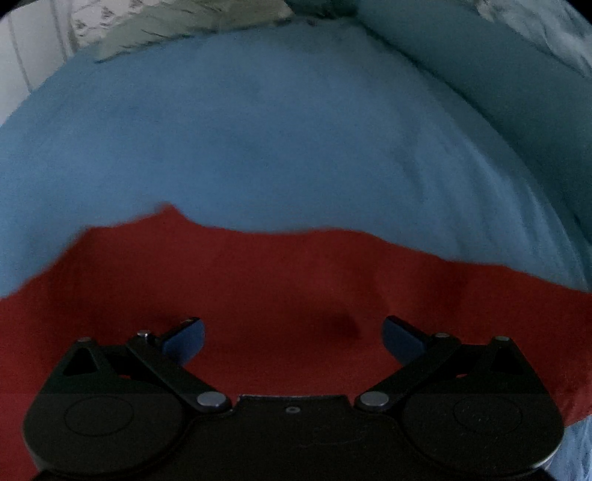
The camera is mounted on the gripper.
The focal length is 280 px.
Input: What's the range from the camera to pixel (232,155)? In cm, please.
Output: 25.6 cm
Input: what depth is pixel (312,199) at
In cm, please.
Output: 22.7 cm
Input: Pixel (143,218) to pixel (232,155), how far? In cm, please.
Output: 10.7 cm
Input: Is the gap between the camera and pixel (280,377) smaller than 38 cm?
Output: yes
